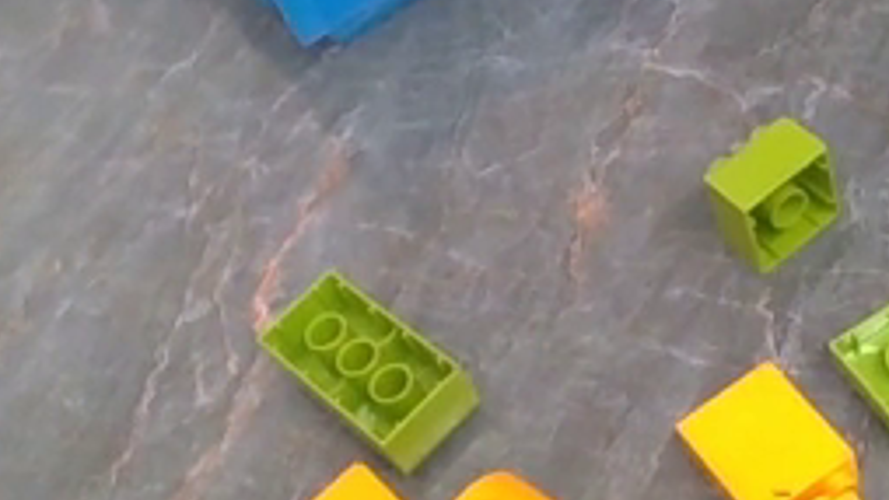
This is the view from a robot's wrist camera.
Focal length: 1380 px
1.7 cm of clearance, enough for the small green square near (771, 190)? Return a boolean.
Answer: False
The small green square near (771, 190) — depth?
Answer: 388 mm
